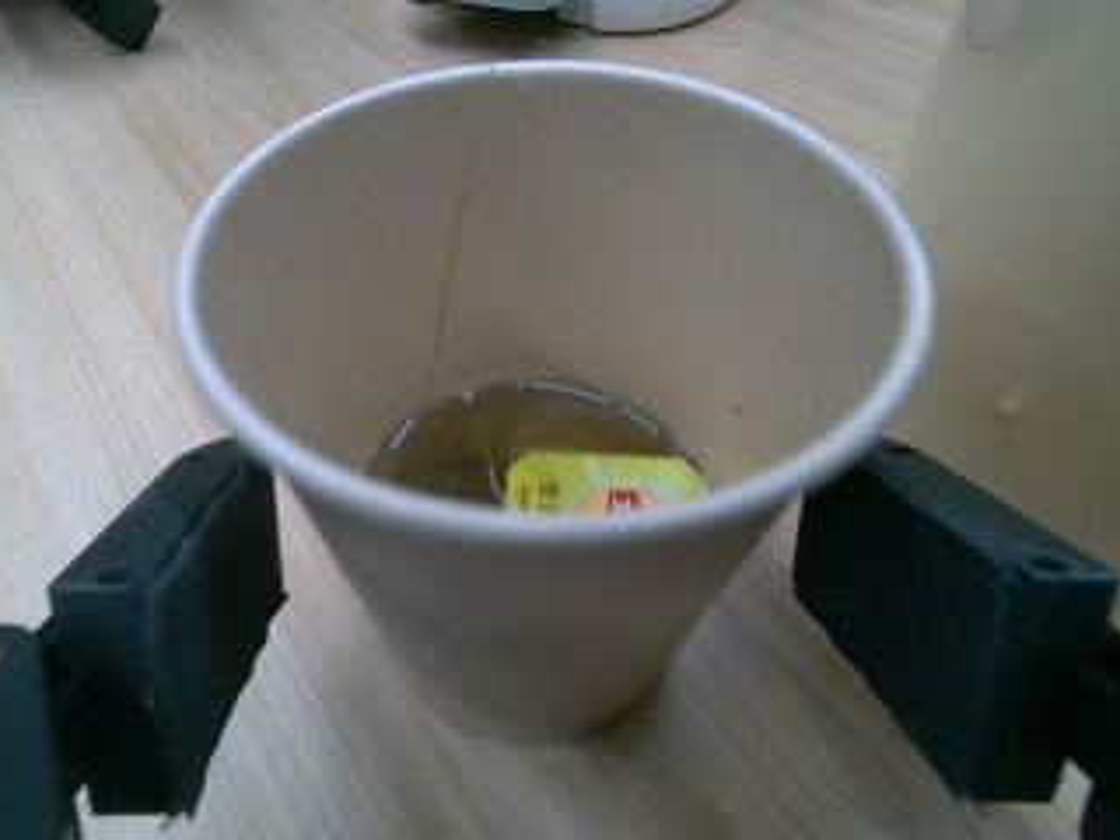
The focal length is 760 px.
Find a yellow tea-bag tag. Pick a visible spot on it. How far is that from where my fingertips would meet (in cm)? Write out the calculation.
Where the fingertips would meet: pixel (534, 464), depth ≈ 11.2 cm
Yellow tea-bag tag: pixel (561, 481), depth ≈ 11.0 cm
Forward = object depth − fingertip depth = 11.0 − 11.2 = -0.2 cm
Right of the fingertips ≈ 0.4 cm
Down from the fingertips ≈ 0.2 cm
Straight-line distance = √(forward² + right² + down²) = √((-0.2)² + 0.4² + 0.2²) = 0.5 cm
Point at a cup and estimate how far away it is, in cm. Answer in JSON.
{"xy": [554, 218], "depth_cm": 10.2}
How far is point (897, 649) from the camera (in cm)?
7.9
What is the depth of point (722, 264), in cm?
9.4
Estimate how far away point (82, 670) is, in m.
0.065
